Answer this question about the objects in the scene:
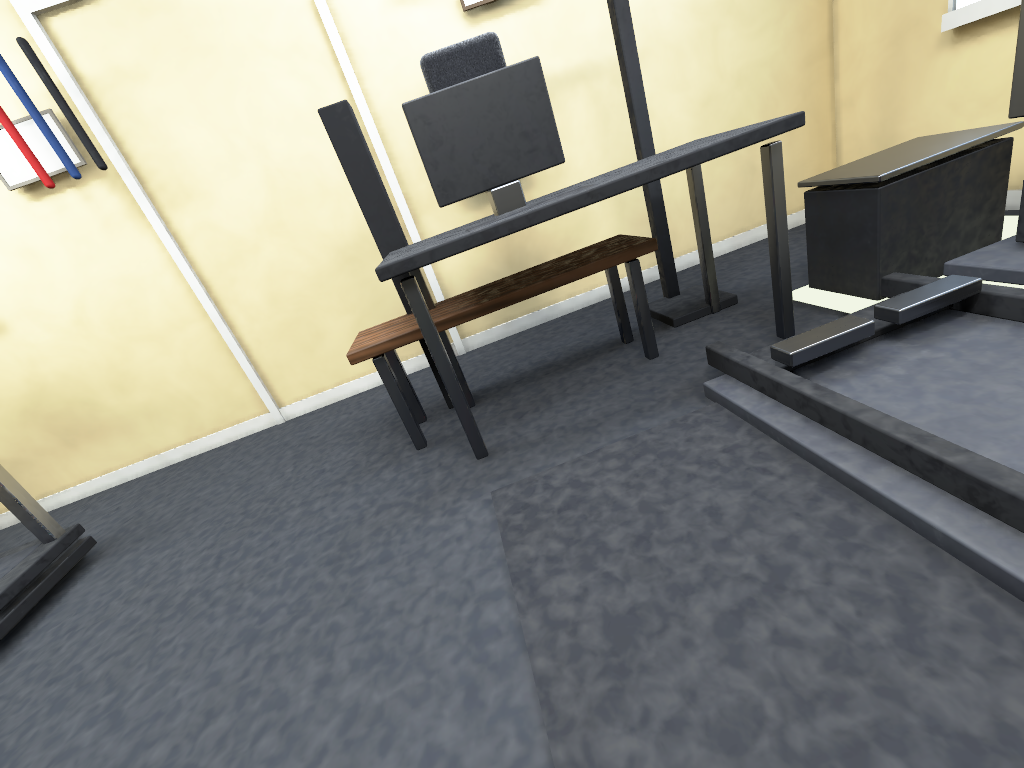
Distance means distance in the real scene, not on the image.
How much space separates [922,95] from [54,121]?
437.4 cm

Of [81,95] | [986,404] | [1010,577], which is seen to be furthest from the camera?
[81,95]

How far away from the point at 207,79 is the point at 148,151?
1.570 ft

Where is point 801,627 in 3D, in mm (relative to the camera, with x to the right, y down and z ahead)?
(529, 445, 810)

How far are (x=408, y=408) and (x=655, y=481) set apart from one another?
3.408 feet

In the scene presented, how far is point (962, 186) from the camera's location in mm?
1641

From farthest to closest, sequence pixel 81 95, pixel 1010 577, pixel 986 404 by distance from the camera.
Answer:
pixel 81 95 → pixel 986 404 → pixel 1010 577

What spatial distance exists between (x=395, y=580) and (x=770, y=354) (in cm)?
139.9

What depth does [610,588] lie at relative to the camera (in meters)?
1.009

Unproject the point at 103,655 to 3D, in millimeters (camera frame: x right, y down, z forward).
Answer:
(-1285, 854, 1395)

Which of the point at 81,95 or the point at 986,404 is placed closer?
the point at 986,404

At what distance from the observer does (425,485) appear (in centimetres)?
166.3

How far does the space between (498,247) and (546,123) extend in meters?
1.128

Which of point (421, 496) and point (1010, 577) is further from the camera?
point (421, 496)

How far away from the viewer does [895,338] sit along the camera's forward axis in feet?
4.665

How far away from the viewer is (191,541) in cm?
186.5

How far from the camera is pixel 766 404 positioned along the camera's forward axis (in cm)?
133.7

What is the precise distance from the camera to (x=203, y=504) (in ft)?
7.066

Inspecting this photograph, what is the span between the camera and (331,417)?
8.737ft

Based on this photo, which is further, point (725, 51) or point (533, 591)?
point (725, 51)

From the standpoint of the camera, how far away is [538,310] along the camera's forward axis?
2932mm

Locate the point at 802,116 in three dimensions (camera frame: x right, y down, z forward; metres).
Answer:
(0.925, -0.851, 1.411)

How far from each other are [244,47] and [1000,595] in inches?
129.51
